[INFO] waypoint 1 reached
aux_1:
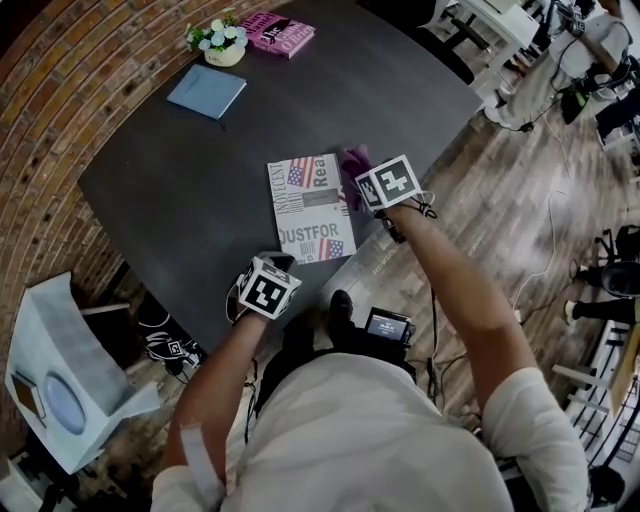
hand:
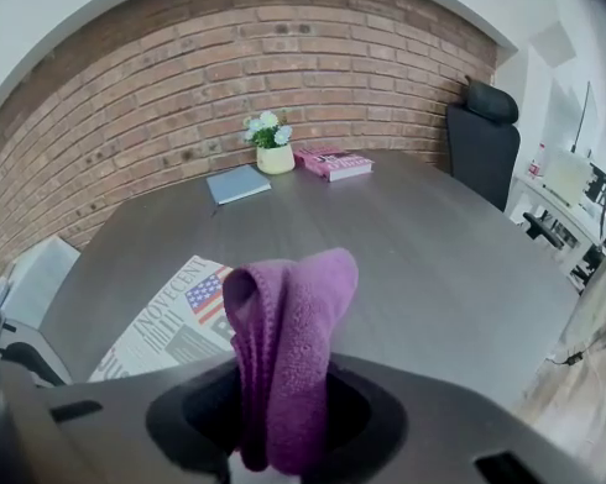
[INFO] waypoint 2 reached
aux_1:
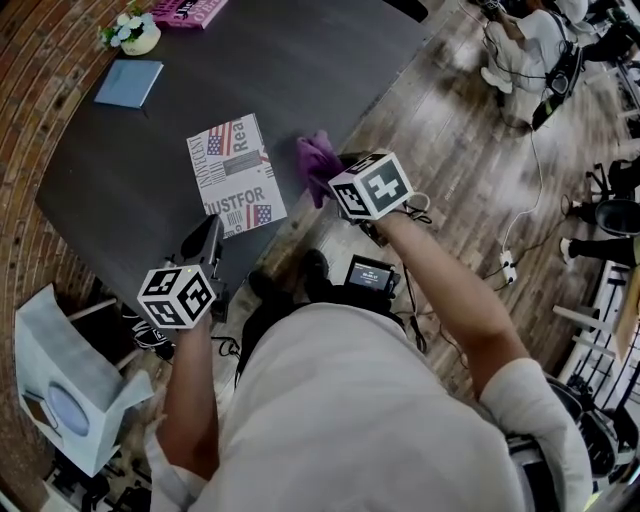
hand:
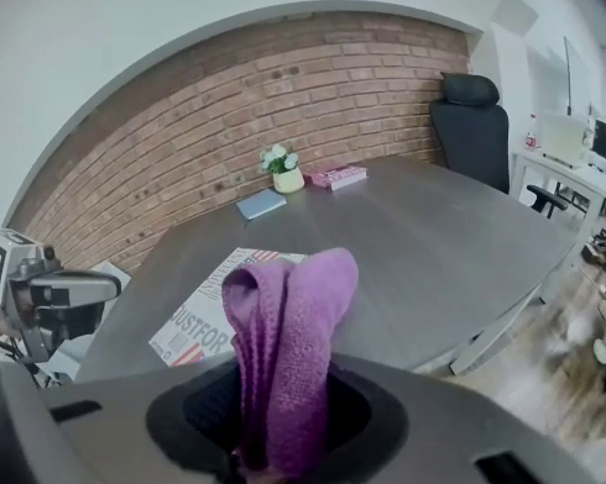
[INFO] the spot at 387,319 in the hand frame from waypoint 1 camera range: 20.5 cm.
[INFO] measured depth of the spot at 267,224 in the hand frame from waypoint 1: 35.8 cm.
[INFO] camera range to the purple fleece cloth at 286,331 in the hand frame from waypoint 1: 7.5 cm.
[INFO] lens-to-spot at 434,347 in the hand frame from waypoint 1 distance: 17.3 cm.
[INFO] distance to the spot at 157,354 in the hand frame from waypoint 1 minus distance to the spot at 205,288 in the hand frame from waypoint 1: -6.6 cm.
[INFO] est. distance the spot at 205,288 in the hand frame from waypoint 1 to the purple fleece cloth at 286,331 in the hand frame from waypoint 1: 17.0 cm.
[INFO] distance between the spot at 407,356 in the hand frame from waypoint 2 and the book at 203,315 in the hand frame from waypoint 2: 28.4 cm.
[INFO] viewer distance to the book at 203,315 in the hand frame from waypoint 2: 24.8 cm.
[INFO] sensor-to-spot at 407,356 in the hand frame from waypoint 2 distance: 17.9 cm.
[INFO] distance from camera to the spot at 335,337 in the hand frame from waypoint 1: 19.0 cm.
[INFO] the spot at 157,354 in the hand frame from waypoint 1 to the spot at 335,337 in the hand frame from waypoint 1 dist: 19.3 cm.
